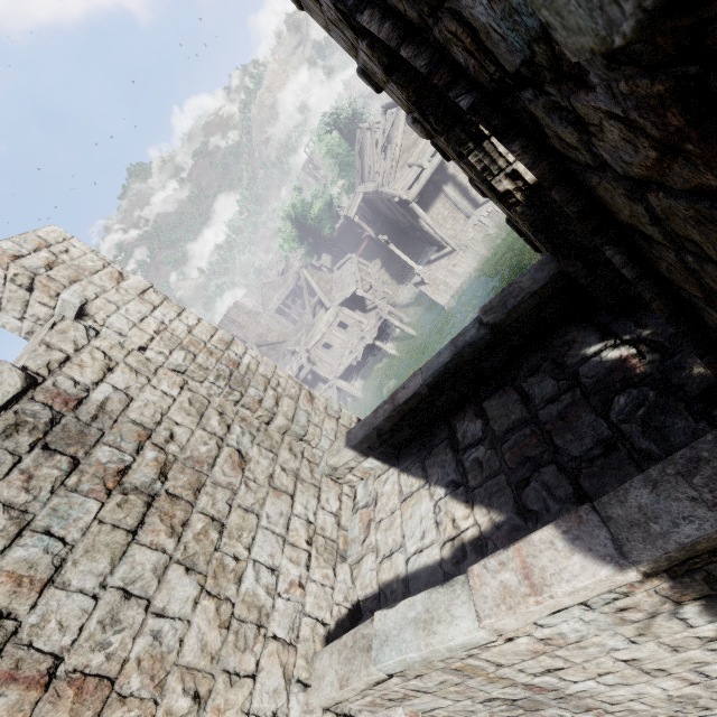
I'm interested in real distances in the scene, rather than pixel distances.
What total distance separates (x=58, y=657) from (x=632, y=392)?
5.89m

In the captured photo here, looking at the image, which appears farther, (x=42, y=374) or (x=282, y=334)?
(x=282, y=334)

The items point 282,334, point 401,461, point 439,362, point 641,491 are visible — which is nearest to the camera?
point 641,491

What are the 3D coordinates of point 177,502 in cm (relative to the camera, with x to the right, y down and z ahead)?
(-235, 187, 466)

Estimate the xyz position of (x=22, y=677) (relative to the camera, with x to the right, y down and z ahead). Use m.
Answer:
(-2.79, 2.65, 2.98)

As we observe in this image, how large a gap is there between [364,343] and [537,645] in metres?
25.2

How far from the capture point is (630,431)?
3410 millimetres

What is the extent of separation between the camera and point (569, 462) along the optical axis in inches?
147

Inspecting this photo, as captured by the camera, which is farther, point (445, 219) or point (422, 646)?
point (445, 219)

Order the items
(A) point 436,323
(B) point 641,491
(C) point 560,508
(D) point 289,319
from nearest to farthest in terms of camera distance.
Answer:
(B) point 641,491
(C) point 560,508
(A) point 436,323
(D) point 289,319

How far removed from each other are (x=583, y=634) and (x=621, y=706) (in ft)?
6.54

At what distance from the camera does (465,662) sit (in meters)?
3.22

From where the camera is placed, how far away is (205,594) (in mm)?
4215

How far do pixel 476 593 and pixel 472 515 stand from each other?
4.68 feet

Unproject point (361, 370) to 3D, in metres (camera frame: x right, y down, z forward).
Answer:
(0.25, 1.03, 31.47)

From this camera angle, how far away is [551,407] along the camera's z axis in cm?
427

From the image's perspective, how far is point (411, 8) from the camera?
1.54 metres

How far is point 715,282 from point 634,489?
1.67 m

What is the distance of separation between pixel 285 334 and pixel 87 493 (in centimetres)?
4549

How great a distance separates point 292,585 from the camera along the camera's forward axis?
16.3 feet

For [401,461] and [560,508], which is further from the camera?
[401,461]

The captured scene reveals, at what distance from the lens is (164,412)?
17.5 feet

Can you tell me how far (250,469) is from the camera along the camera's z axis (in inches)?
224
